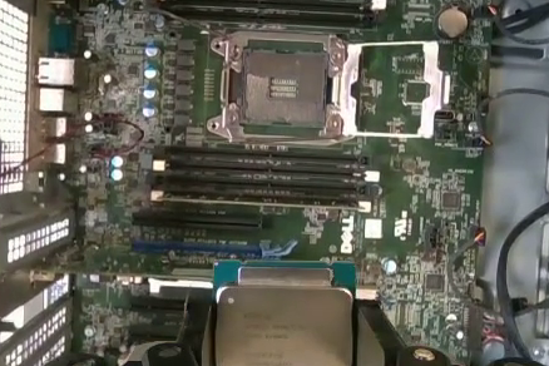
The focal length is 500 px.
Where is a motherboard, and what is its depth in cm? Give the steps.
Location: (278, 107)
Opposite edges: (70, 150), (481, 160)
Apparent span = √((481 - 70)² + (160 - 150)²) = 411 px
Actual span ≈ 28.9 cm
Depth = focal length · actual span / apparent span = 500 · 28.9 / 411 = 35.2 cm
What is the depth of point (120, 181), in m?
0.350
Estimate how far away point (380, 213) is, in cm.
35.1
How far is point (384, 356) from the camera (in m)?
0.118
